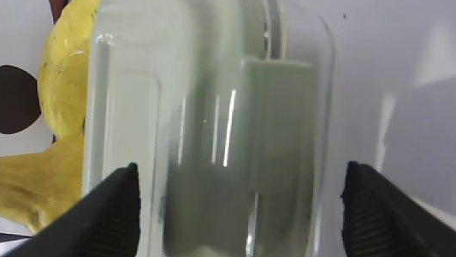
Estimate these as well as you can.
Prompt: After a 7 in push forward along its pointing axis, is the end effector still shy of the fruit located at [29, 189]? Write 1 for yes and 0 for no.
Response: 0

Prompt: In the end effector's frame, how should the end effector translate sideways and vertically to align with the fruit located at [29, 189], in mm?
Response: Move 111 mm to the left and 63 mm down.

